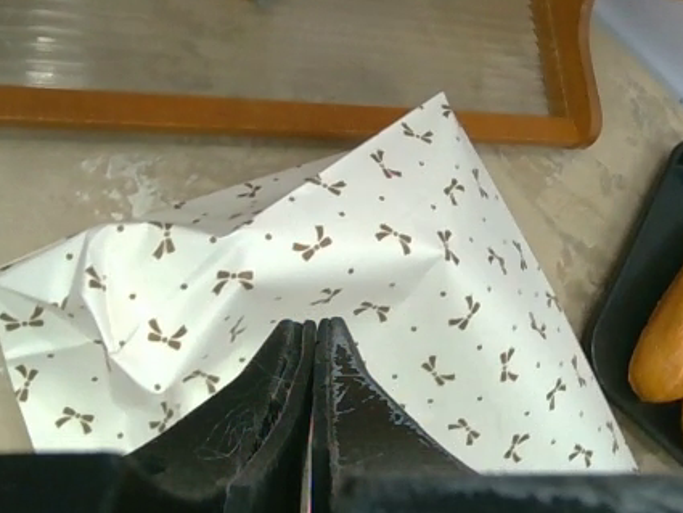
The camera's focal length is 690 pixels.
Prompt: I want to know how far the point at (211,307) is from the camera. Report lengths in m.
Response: 0.280

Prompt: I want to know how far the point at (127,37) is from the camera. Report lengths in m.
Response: 0.391

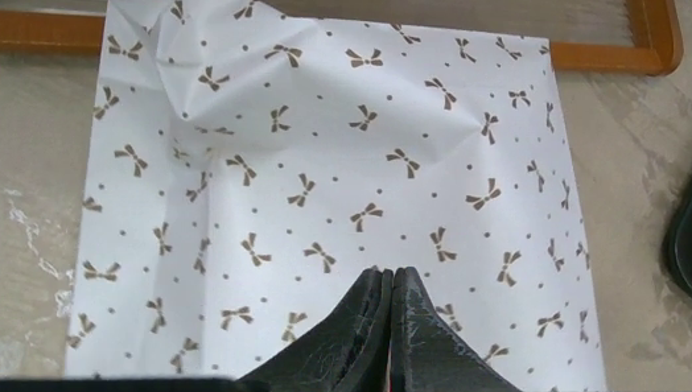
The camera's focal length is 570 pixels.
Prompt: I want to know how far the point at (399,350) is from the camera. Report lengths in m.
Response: 0.090

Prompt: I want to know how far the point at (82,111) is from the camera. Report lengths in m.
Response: 0.338

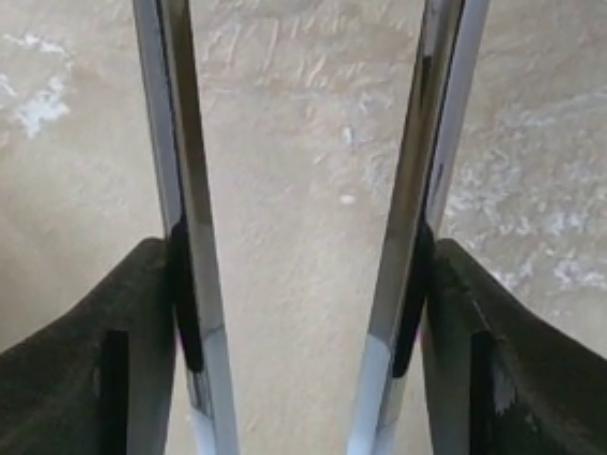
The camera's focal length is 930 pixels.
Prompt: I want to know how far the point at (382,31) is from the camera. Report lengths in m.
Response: 0.209

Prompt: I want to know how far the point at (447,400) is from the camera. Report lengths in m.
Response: 0.117

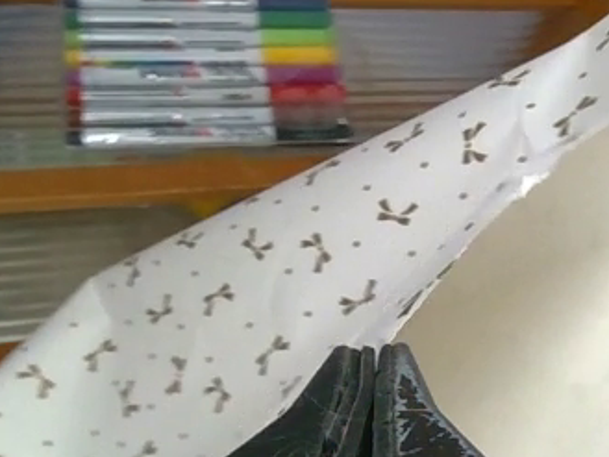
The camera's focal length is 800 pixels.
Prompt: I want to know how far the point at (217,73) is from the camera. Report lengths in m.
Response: 0.432

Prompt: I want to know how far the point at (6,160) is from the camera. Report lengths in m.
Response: 0.414

